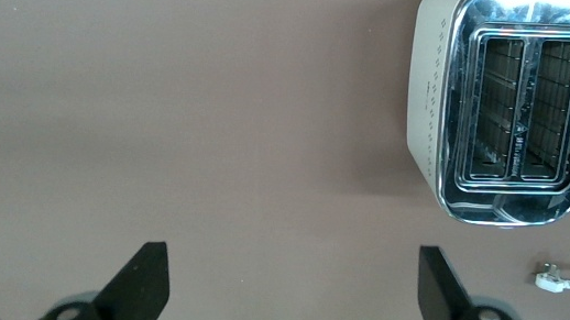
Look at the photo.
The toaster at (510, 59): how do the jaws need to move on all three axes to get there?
Right: 190 mm, up: 69 mm and forward: 251 mm.
